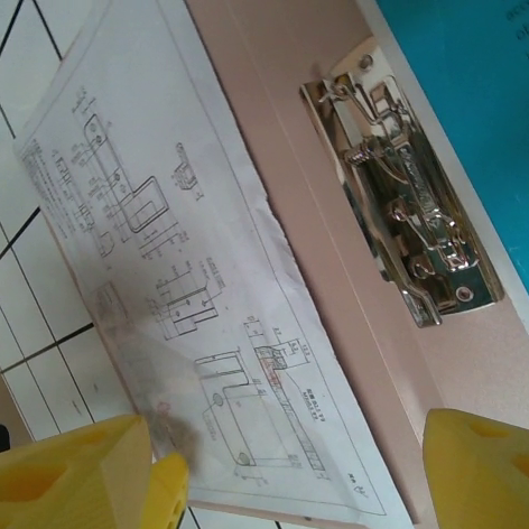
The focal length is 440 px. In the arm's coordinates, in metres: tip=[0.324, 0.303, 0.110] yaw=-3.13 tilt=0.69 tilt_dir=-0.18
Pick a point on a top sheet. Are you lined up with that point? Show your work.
Top sheet: at (132, 150)
Spot straight below the gripper: (444, 298)
Gap right in the picture ≈ -0.177 m
Gap up in the picture ≈ 0.048 m
Picture right, in the arm's axes = (cos(yaw), sin(yaw)) = (cos(-3.13), sin(-3.13)) = (-1.000, -0.012)
Picture up, in the arm's axes = (-sin(yaw), cos(yaw)) = (0.012, -1.000)
Move = gap right × picture right + gap up × picture up = -0.177 × (-1.000, -0.012) + 0.048 × (0.012, -1.000) = (0.178, -0.046) m
Goal = tip + move = (0.324, 0.303) + (0.178, -0.046) = (0.502, 0.257) m
Length of the move = √(0.178² + (-0.046)²) = 0.184 m
Lined up (within 0.02 m)? 0.184 ≥ 0.02, so no
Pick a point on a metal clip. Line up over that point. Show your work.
Metal clip: at (406, 206)
Spot straight below the gripper: (444, 298)
Gap right in the picture ≈ -0.017 m
Gap up in the picture ≈ 0.032 m
Picture right, in the arm's axes = (cos(yaw), sin(yaw)) = (cos(-3.13), sin(-3.13)) = (-1.000, -0.012)
Picture up, in the arm's axes = (-sin(yaw), cos(yaw)) = (0.012, -1.000)
Move = gap right × picture right + gap up × picture up = -0.017 × (-1.000, -0.012) + 0.032 × (0.012, -1.000) = (0.017, -0.032) m
Goal = tip + move = (0.324, 0.303) + (0.017, -0.032) = (0.341, 0.271) m
Length of the move = √(0.017² + (-0.032)²) = 0.036 m
Lined up already (within 0.02 m)? 0.036 ≥ 0.02, so no
